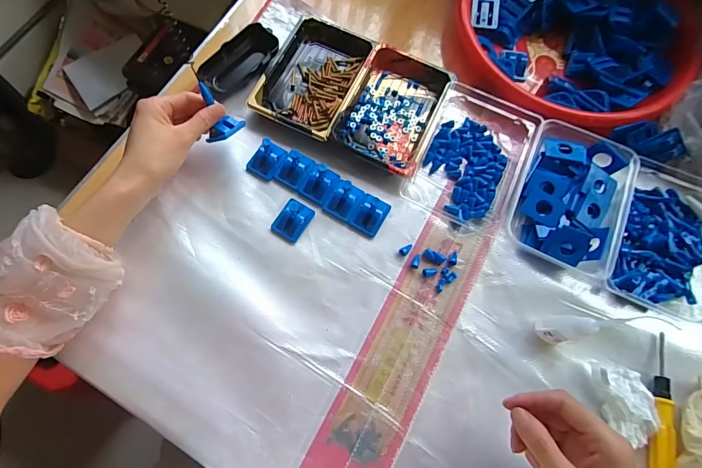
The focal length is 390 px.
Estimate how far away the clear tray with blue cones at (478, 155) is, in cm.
45.5
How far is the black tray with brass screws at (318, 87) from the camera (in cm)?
49.6
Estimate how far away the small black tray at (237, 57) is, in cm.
49.0
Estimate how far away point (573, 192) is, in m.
0.41
